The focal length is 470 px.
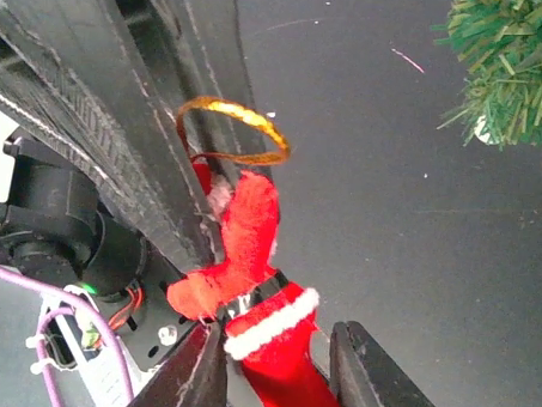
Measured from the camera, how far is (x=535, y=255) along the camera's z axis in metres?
0.299

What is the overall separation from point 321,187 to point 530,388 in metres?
0.197

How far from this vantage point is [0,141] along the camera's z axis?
0.293 m

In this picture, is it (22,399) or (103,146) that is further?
(22,399)

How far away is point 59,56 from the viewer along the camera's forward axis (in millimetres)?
60

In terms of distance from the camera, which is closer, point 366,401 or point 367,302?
point 366,401

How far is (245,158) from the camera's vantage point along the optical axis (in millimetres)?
76

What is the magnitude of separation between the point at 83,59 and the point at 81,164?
0.033 metres

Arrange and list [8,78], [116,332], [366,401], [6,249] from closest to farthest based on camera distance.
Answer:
[366,401] → [8,78] → [6,249] → [116,332]

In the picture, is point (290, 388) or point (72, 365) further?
point (72, 365)

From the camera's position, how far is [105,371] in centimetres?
39.3

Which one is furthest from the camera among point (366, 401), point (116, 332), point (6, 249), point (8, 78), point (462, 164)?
point (116, 332)

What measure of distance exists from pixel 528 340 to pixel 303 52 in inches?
12.44

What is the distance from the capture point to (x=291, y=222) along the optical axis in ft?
1.259

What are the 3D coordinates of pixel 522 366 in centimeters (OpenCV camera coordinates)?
(14.7, 9.6, 27.8)

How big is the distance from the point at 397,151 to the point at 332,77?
0.106 metres

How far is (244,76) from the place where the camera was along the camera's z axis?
2.94 inches

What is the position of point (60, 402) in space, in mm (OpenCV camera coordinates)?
(-178, 168, 396)

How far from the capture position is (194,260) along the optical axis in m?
0.078

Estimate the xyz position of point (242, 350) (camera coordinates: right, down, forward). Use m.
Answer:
(-0.005, 0.025, 0.082)

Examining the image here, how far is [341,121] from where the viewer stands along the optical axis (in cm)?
40.6

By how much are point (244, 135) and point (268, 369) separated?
0.136 feet

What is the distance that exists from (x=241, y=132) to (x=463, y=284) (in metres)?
0.276
